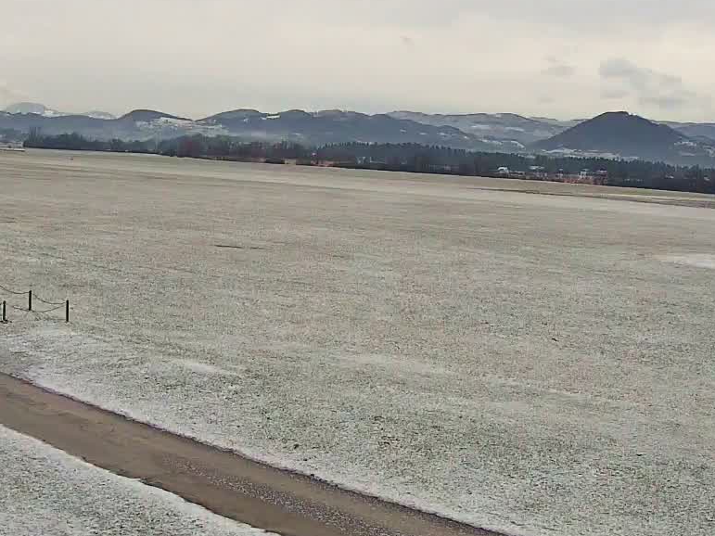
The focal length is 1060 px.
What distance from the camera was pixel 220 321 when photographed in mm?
37247

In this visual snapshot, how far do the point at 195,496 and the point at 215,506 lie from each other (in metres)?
0.60

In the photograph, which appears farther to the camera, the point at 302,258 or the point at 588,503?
the point at 302,258

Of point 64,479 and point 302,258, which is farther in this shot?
point 302,258

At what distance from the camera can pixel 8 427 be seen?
75.4 ft

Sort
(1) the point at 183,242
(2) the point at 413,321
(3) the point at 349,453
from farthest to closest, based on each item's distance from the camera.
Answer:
(1) the point at 183,242 > (2) the point at 413,321 > (3) the point at 349,453

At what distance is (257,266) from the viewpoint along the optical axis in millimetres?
54063

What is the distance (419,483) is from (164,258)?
36.8m

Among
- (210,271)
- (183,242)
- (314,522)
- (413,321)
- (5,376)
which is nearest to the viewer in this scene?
(314,522)

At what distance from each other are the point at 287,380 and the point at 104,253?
30484 mm

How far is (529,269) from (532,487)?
38.7 m

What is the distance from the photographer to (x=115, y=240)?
64.4 metres

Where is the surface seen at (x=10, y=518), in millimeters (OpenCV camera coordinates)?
(-5745, 4135, 17530)

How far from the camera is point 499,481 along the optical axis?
2145 centimetres

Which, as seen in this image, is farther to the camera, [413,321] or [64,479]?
[413,321]

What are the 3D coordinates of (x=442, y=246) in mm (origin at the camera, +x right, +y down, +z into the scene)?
(5706, -1518, 71701)

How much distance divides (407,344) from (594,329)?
8422mm

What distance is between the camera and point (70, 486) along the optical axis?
19.3 meters

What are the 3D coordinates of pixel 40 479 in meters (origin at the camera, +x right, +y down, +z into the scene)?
(-5.86, 3.89, 19.51)

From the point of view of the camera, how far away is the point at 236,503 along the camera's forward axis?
756 inches

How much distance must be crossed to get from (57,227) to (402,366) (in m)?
46.1

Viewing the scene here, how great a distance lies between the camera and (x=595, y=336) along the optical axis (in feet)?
126

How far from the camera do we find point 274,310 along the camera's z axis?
40407 millimetres
